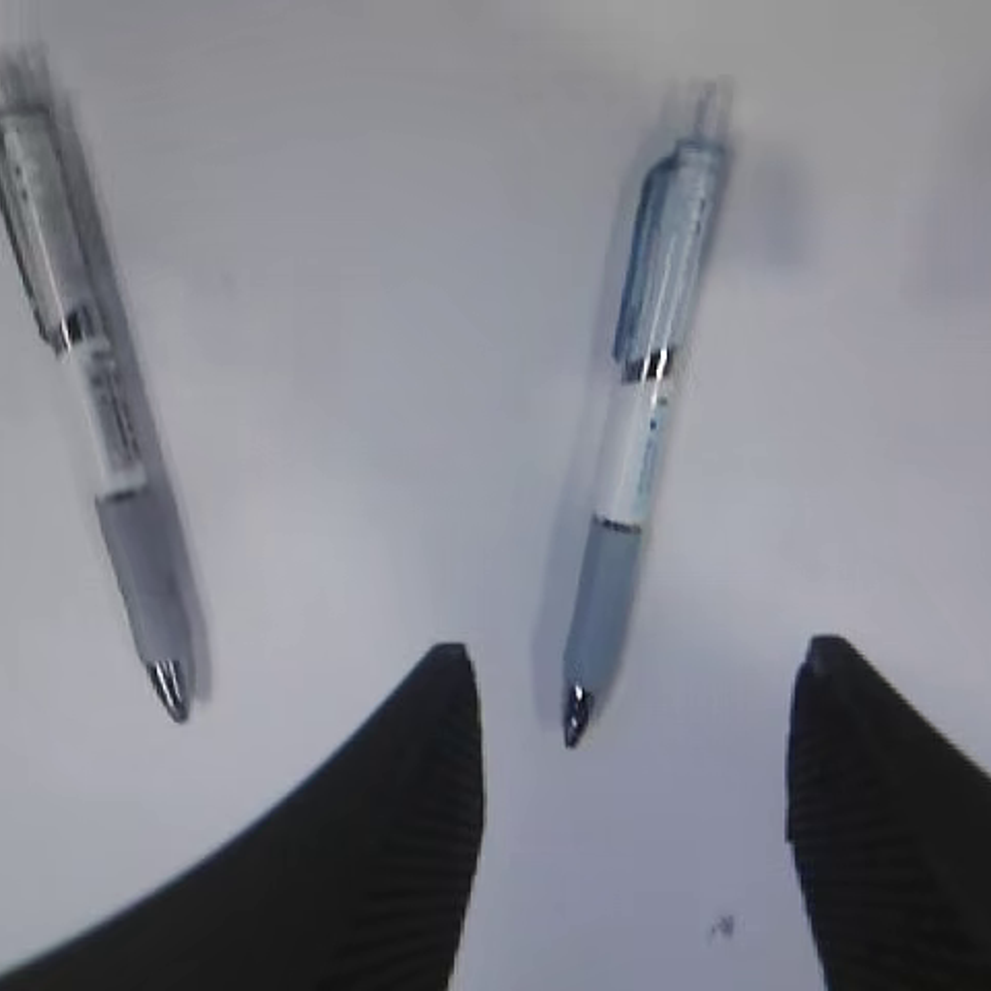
gripper line-up move for the pen at (682,186) (m): 0.014 to the right, 0.036 up
forward reach from the jaw tips to the pen at (682,186) (m): 0.122
